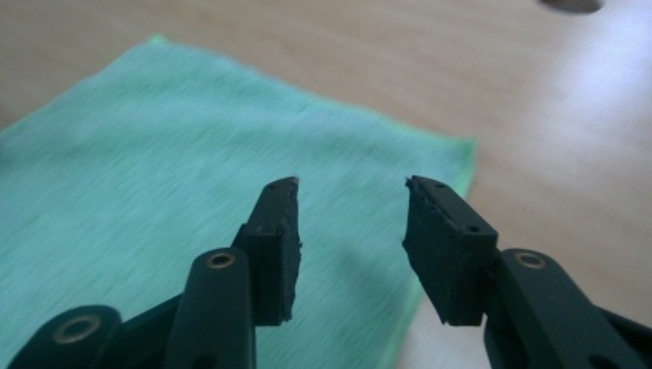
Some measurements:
- which is deeper the surface at (525, 142) or the surface at (200, 36)
- the surface at (200, 36)
- which is deeper the surface at (392, 255) or the bench located at (369, 62)
- the bench located at (369, 62)
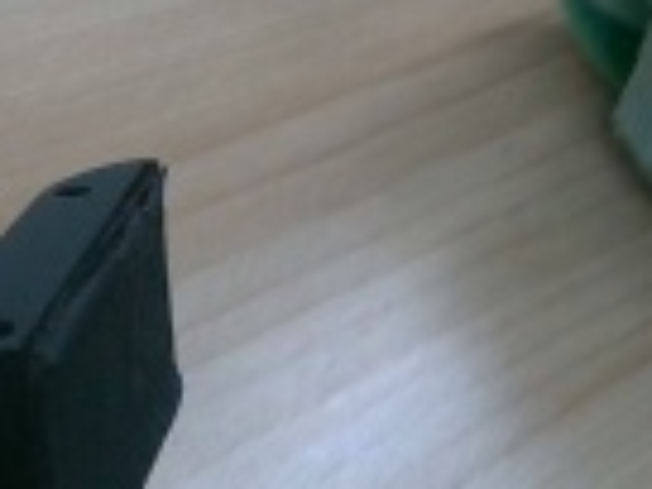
- which is deeper the surface at (333, 309) or the surface at (107, 203)
- the surface at (333, 309)
- which is deeper the surface at (563, 467) or the surface at (644, 21)
- the surface at (644, 21)
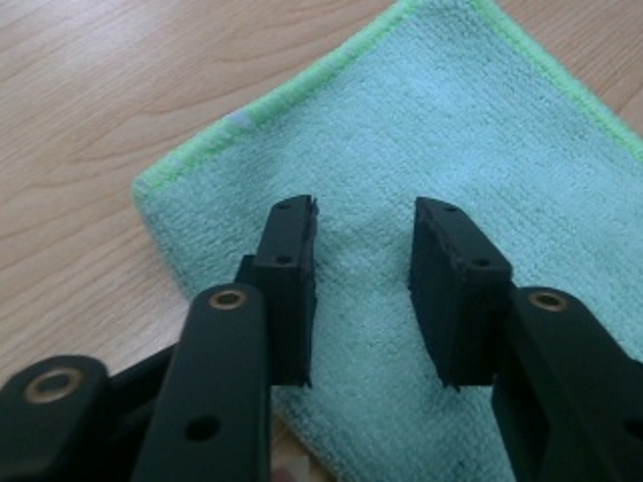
- which is deeper the surface at (276, 302) or the green cloth located at (471, 151)
- the green cloth located at (471, 151)
- which is deeper the surface at (149, 109) or the surface at (169, 300)
- the surface at (149, 109)
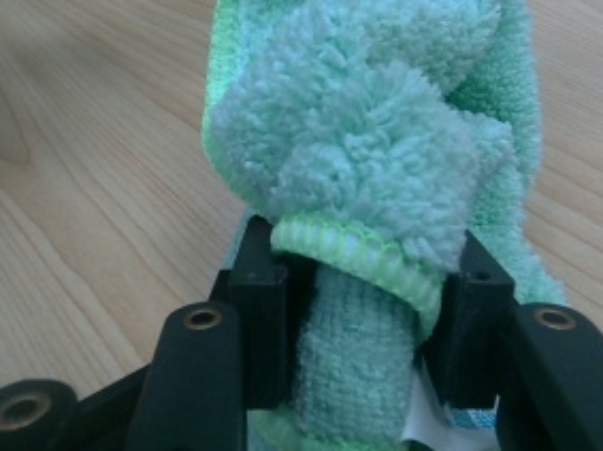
- which is deeper the surface at (499, 377) or the surface at (79, 164)
- the surface at (79, 164)
